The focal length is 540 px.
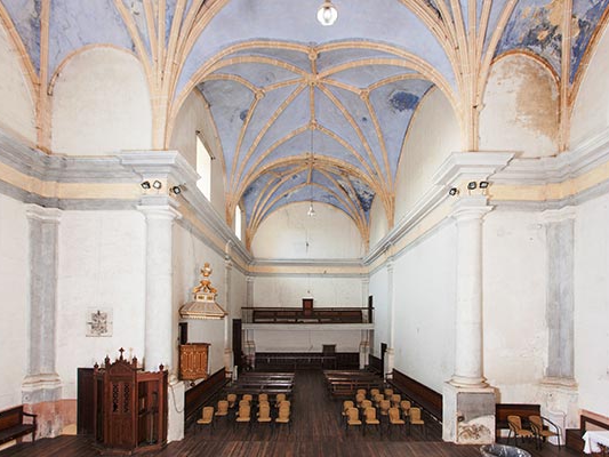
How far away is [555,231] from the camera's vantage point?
10663 millimetres

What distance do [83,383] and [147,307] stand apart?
77.7 inches

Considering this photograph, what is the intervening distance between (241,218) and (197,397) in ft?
40.6

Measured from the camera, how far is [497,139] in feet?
36.0

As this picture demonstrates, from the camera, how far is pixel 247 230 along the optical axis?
26.8m

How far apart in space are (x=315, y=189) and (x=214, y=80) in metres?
13.2

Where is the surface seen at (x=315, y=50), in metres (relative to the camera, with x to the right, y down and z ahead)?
(0.27, -4.17, 12.64)

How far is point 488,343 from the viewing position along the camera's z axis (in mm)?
10661

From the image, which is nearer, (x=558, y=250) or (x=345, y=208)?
(x=558, y=250)

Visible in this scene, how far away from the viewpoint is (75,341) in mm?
10787

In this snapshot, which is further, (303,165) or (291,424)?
(303,165)

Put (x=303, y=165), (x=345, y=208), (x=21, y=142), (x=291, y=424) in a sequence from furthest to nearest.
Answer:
1. (x=345, y=208)
2. (x=303, y=165)
3. (x=291, y=424)
4. (x=21, y=142)

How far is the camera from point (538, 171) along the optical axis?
1079 centimetres

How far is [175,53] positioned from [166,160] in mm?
2235

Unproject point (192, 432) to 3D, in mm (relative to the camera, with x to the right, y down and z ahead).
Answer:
(-2360, 4300, 11375)

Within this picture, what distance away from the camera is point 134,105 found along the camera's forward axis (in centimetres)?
1122

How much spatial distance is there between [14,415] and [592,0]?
1277 centimetres

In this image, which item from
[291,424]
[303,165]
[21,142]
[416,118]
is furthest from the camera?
[303,165]

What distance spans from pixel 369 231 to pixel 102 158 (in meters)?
17.8

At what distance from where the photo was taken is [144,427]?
32.6 ft

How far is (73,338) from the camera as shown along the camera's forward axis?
1079 centimetres

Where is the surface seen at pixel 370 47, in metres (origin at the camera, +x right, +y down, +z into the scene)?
(1.49, -4.06, 12.06)

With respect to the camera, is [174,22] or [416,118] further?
[416,118]
